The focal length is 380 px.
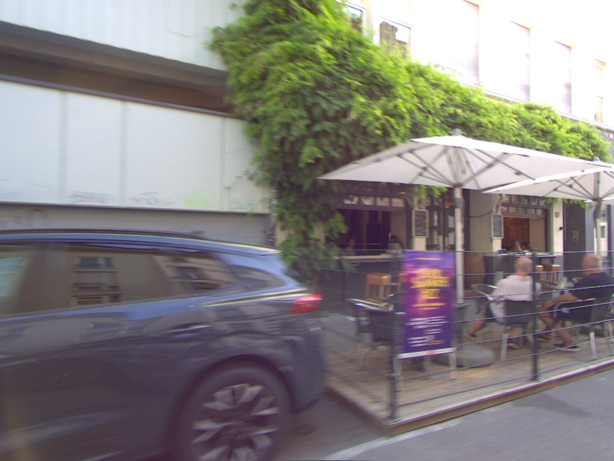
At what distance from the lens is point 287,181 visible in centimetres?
706

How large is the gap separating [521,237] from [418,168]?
8735 millimetres

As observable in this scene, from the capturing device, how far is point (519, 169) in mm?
5093

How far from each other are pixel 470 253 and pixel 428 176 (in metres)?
5.14

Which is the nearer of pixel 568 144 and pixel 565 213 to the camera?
pixel 568 144

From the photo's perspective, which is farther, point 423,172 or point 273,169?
point 273,169

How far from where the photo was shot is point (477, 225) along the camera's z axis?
10.2 metres

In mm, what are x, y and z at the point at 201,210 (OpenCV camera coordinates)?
(-1795, -329, 6622)

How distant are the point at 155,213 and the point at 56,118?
180 cm

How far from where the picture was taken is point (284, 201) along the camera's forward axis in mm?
6971

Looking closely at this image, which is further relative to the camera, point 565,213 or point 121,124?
point 565,213

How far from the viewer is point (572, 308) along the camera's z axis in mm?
4568

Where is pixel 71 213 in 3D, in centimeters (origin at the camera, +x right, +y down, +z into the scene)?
(-343, -23, 579)

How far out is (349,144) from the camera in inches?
236

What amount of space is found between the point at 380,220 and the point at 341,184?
9.81 meters

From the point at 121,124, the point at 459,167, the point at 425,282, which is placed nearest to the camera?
the point at 425,282

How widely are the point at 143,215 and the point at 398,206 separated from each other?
534cm

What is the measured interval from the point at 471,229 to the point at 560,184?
3848mm

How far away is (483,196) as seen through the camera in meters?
10.0

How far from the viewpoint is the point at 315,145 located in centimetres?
624

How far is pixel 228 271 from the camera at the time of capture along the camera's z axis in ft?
8.74

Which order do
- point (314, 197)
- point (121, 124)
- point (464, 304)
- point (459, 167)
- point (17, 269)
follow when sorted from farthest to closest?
point (464, 304)
point (314, 197)
point (121, 124)
point (459, 167)
point (17, 269)

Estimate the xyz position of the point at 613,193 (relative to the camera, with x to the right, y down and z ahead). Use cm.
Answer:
(596, -68, 698)
